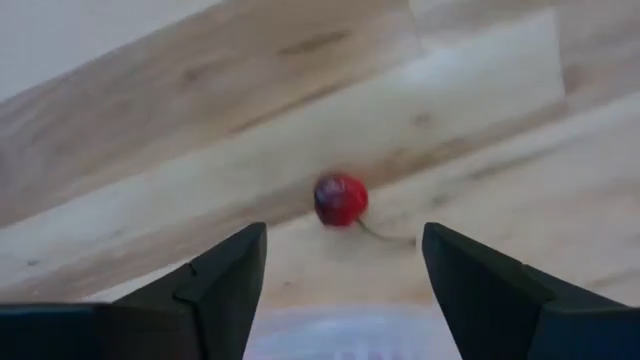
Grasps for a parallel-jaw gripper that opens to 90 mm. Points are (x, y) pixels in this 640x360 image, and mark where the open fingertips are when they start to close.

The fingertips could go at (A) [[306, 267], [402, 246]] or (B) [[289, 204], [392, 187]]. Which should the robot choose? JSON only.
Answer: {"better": "B", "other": "misses"}

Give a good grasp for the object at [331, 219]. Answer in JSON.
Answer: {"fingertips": [[288, 206], [393, 184]]}

